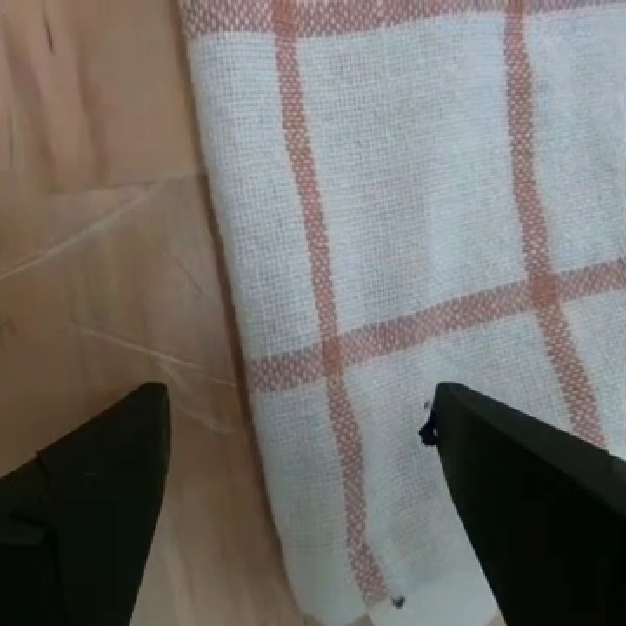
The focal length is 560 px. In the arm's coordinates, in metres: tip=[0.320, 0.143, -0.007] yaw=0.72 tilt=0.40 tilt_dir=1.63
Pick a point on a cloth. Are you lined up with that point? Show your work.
Cloth: pixel (510, 171)
Where the gripper would land: (305, 409)
Offset right in the image: about 0.048 m
Offset up in the image: about 0.050 m
Image right, in the arm's axes = (cos(yaw), sin(yaw)) = (cos(0.72), sin(0.72)) = (0.752, 0.659)
Image up, in the arm's axes = (-sin(yaw), cos(yaw)) = (-0.659, 0.752)
Move = offset right * image right + offset up * image up = 0.048 * (0.752, 0.659) + 0.050 * (-0.659, 0.752) = (0.003, 0.069) m
Goal = tip + move = (0.320, 0.143) + (0.003, 0.069) = (0.323, 0.212) m
Length of the move = sqrt(0.003^2 + 0.069^2) = 0.069 m
Lined up (within 0.02 m)? 0.069 >= 0.02, so no
